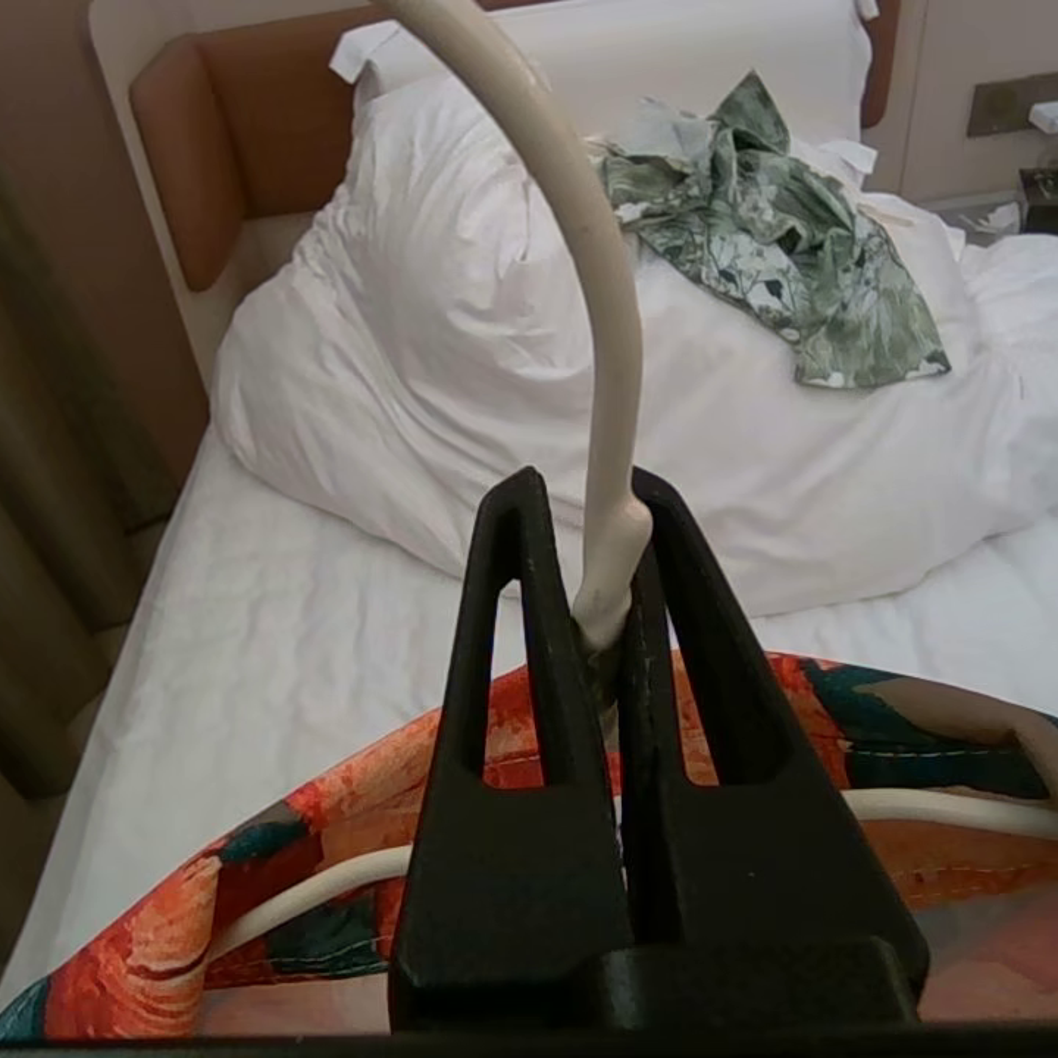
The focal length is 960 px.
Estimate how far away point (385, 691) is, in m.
0.97
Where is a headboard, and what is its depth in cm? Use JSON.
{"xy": [185, 162], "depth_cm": 142.1}
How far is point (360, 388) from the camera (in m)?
1.10
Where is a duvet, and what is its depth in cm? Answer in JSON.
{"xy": [729, 412], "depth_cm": 91.6}
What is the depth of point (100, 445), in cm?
202.1
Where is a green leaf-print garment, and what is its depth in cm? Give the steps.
Pixel: (788, 252)
Edge pixels: (668, 125), (882, 386)
Size in the image = √((882 − 668)² + (386 − 125)²) = 338 px
True size ≈ 35.4 cm
Depth = focal length × true size ÷ size in the image = 960 × 35.4 ÷ 338 = 100.5 cm
